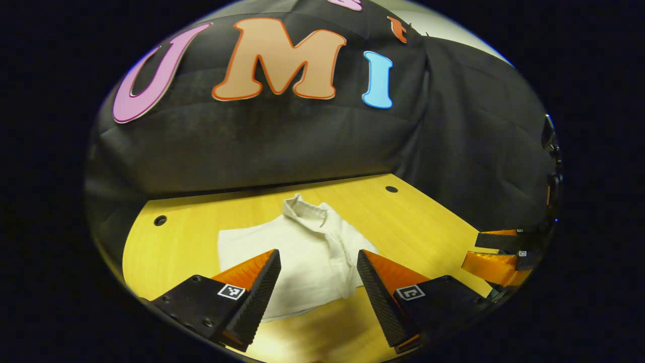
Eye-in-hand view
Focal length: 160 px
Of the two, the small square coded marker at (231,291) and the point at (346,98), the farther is the point at (346,98).
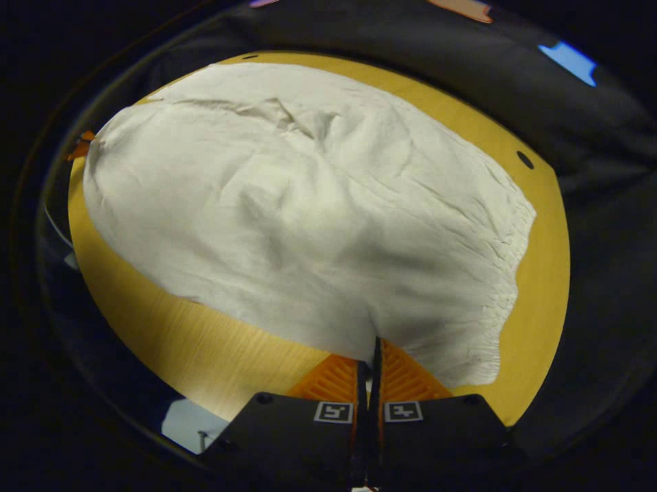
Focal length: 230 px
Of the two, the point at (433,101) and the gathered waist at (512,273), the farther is the point at (433,101).
